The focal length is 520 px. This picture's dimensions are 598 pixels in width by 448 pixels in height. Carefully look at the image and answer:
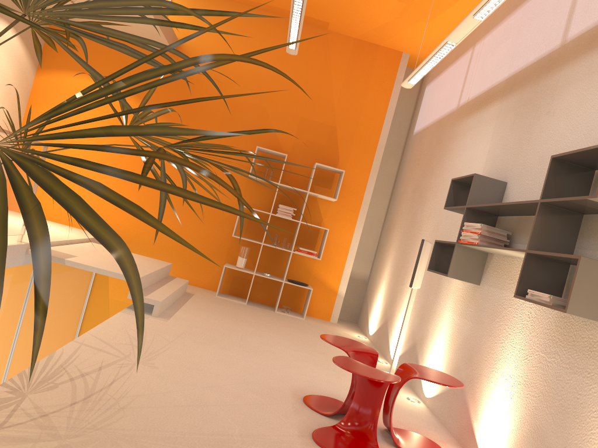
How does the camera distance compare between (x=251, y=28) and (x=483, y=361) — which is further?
(x=251, y=28)

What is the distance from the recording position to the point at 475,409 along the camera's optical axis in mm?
3373

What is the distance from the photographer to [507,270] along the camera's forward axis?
3.45 m

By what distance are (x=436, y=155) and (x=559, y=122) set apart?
2.50m

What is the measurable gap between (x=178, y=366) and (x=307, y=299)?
346 centimetres

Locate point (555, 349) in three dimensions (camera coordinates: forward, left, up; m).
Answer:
(2.71, -1.34, -0.66)

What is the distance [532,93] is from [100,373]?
349 cm

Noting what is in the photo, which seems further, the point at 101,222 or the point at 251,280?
the point at 251,280

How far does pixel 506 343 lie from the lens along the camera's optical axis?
3.22 m

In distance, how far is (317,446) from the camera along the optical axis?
9.17ft

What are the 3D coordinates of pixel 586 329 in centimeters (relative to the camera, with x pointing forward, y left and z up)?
(251, -139, -51)

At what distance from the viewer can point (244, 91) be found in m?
7.01

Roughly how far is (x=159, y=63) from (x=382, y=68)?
19.2ft

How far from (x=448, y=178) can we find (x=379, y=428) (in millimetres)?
2732

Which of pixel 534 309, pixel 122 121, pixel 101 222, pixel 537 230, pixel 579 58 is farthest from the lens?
pixel 122 121

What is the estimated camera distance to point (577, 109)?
3.14 m

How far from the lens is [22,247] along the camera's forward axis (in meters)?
4.52

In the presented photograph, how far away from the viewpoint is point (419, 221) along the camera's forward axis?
578 centimetres

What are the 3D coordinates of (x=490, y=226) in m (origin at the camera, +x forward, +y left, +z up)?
(3.46, -1.28, -0.02)

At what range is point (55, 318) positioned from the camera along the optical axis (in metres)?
5.93

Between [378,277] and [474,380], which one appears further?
[378,277]

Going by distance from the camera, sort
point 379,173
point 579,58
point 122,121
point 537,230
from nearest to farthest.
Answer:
point 537,230, point 579,58, point 122,121, point 379,173

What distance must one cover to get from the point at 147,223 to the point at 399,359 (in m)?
4.77
